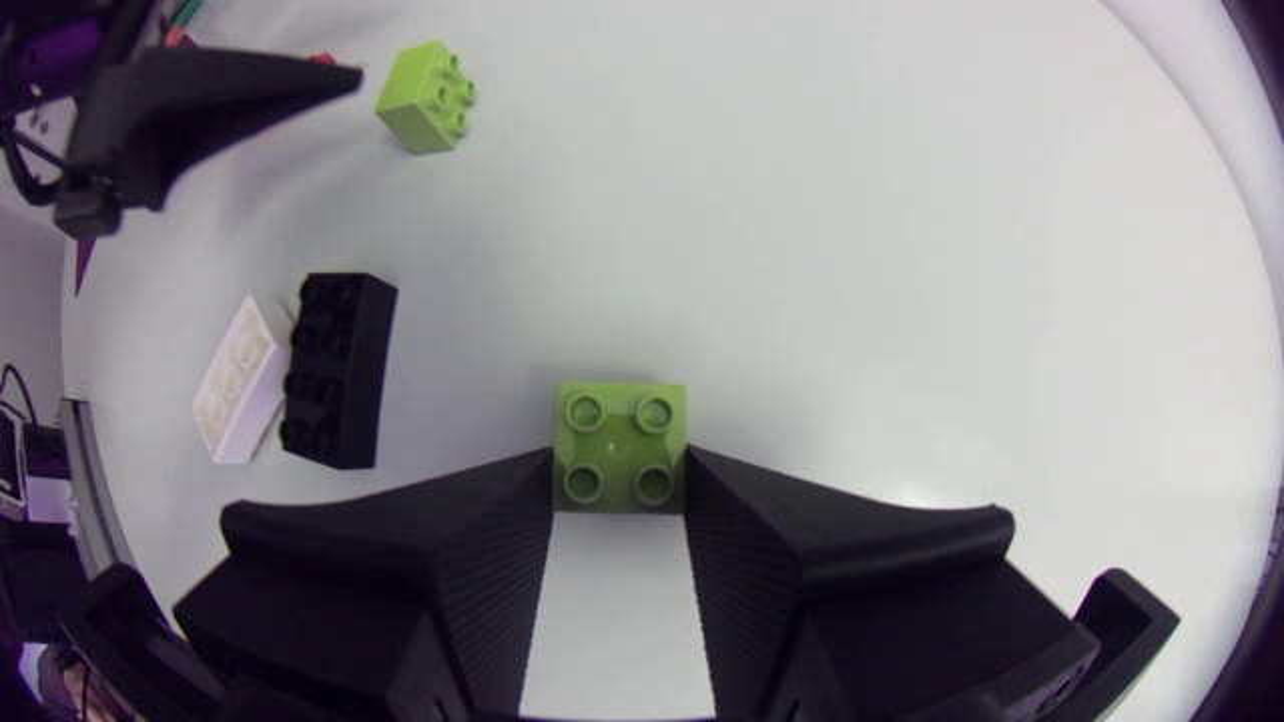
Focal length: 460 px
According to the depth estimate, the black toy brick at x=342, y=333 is 124 millimeters from the camera.
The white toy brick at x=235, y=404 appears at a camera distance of 124 millimeters.
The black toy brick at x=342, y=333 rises 22 millimeters from the table.
